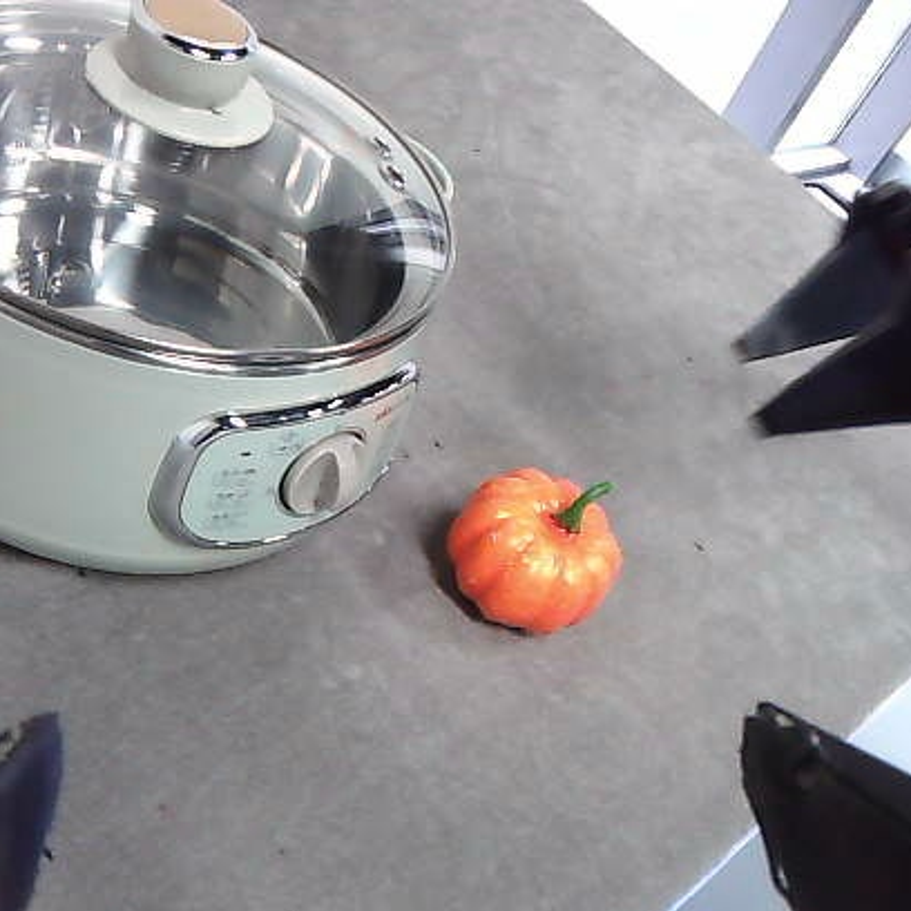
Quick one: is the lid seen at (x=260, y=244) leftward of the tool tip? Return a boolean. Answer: True
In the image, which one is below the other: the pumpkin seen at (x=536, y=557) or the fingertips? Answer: In the image, the fingertips are below the pumpkin seen at (x=536, y=557).
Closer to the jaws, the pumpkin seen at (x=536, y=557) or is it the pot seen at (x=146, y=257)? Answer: It would be the pumpkin.
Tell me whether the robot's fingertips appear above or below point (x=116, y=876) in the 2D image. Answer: The robot's fingertips appear above point (x=116, y=876) in the 2D image.
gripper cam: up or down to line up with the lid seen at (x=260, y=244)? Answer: Needs to go up.
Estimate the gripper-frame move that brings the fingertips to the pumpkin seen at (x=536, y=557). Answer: Shift 2.4 inches to the right, 4.1 inches down and 12.8 inches forward.
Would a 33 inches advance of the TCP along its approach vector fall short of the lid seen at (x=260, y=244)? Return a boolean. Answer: False
